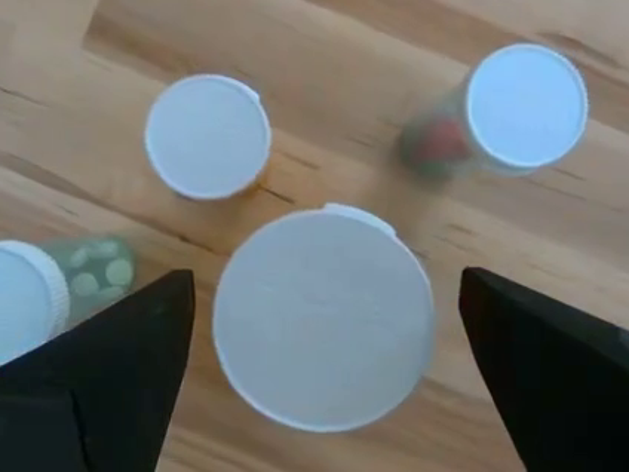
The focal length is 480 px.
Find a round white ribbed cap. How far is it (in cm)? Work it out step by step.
Location: (527, 100)
Edges: (526, 45), (526, 169)
Apparent size = 169 - 45 = 124 px
Physical size ~ 2.6 cm
Depth = focal length * physical size / apparent size = 480 * 2.6 / 124 = 10.1 cm
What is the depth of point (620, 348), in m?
0.067
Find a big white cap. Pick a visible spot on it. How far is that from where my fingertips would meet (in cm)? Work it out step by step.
Where the fingertips would meet: pixel (335, 287), depth ~ 10.9 cm
Big white cap: pixel (343, 380), depth ~ 8.5 cm
Forward = object depth - fingertip depth = 8.5 - 10.9 = -2.4 cm
Right of the fingertips ~ -0.1 cm
Down from the fingertips ~ 1.3 cm
Straight-line distance = sqrt(forward**2 + right**2 + down**2) = sqrt((-2.4)**2 + (-0.1)**2 + 1.3**2) = 2.7 cm
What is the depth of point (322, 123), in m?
0.158
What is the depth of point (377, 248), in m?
0.087
